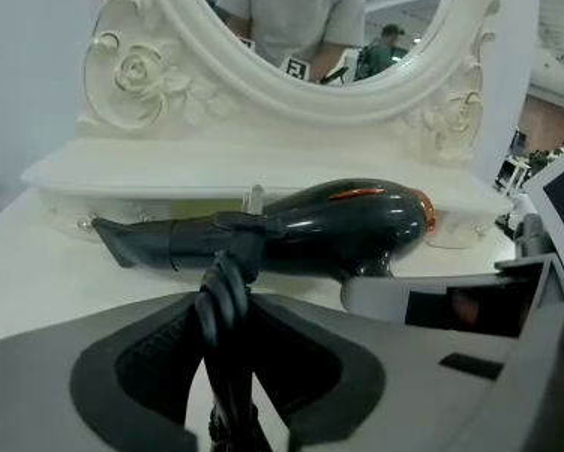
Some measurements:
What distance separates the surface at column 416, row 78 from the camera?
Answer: Looks like 11.4 in.
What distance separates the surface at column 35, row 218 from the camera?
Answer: Looks like 8.0 in.
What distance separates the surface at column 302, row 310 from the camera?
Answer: Looks like 3.8 in.
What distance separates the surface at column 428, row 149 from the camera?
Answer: Looks like 14.7 in.
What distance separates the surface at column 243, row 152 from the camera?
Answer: Looks like 11.5 in.
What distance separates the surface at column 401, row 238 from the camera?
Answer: Looks like 7.0 in.
